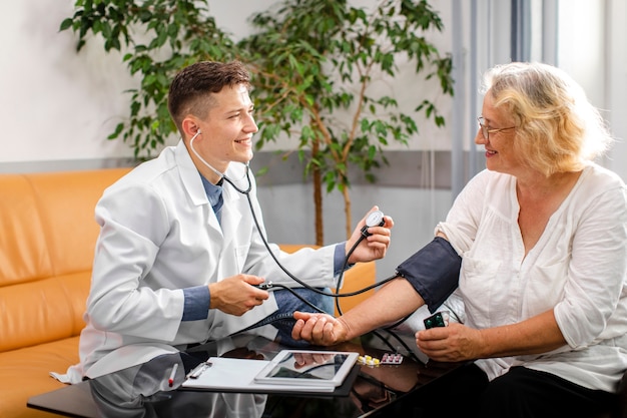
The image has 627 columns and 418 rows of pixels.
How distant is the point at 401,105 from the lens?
3.55 meters

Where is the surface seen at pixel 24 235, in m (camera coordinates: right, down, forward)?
(-0.90, 0.08, 2.14)

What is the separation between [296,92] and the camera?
305 cm

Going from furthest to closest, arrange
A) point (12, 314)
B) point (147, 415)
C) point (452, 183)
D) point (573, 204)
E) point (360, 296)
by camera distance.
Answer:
point (452, 183) > point (360, 296) > point (12, 314) > point (573, 204) > point (147, 415)

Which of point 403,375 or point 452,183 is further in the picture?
point 452,183

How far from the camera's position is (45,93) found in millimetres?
2629

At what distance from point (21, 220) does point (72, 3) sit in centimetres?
102

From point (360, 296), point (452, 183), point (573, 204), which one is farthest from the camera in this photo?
point (452, 183)

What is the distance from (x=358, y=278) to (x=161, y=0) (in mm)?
1362

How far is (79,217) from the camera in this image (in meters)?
2.28

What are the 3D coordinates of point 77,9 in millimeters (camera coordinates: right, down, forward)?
(-935, -790, 2725)

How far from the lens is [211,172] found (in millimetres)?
1763

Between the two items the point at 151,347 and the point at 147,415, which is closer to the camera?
the point at 147,415

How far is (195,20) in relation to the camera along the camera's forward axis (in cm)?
292

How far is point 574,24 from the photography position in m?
2.78

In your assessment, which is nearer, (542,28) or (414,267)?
(414,267)

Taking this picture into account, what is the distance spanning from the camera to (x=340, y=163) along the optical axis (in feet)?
10.7

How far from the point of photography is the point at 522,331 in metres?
1.42

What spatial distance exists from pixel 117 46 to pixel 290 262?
1.34 meters

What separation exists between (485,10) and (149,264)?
2077mm

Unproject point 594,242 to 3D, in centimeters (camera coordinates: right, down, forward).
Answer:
(58, 7, 142)

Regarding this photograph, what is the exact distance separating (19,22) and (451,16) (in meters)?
1.89

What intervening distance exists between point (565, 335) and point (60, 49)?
2.16m
